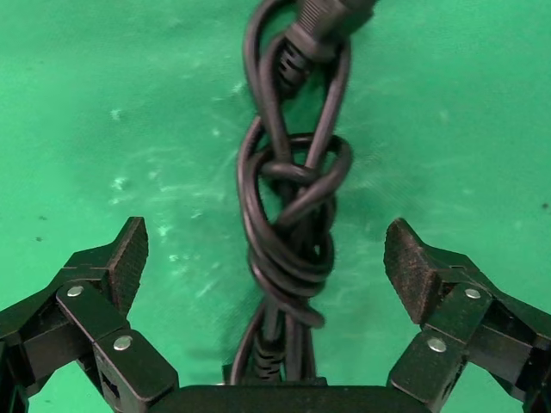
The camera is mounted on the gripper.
The distance between the lens and point column 128, row 210 is 0.18 meters.
The 3D distance between point column 128, row 210 and point column 95, row 123 comes to 0.05 meters.
From the lens, point column 95, row 123 is about 0.17 meters away.
Along the camera's viewing axis, point column 115, row 90 is 0.16 meters out.
The distance from the camera to point column 270, row 24 is 0.15 meters.
